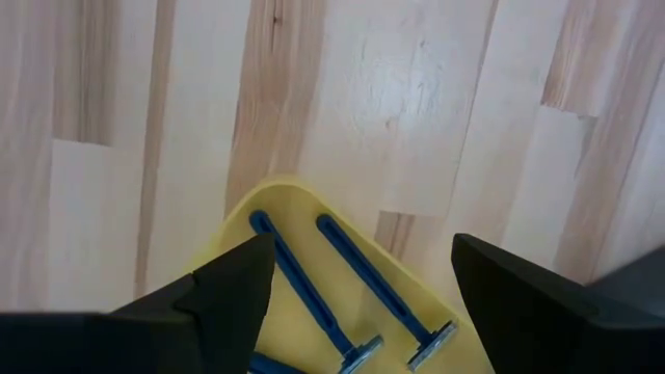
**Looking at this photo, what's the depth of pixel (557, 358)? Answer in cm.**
Roughly 6.3 cm.

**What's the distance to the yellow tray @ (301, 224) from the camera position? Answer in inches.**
7.8 in.

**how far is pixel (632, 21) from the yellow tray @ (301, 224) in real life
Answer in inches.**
Straight line: 9.2 in.

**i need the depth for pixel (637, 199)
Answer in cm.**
23.0 cm.

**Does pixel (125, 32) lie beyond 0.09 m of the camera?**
Yes.

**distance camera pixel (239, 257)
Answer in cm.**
Somewhere near 8.4 cm.

